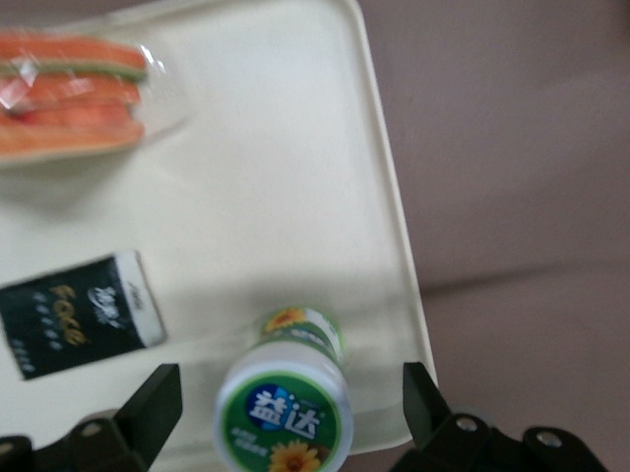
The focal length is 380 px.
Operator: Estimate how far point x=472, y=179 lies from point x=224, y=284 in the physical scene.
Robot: 6.1 in
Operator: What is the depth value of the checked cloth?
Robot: Not in frame
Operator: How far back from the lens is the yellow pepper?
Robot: Not in the image
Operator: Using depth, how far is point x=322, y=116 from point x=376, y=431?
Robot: 7.3 in
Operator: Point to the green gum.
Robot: x=283, y=409
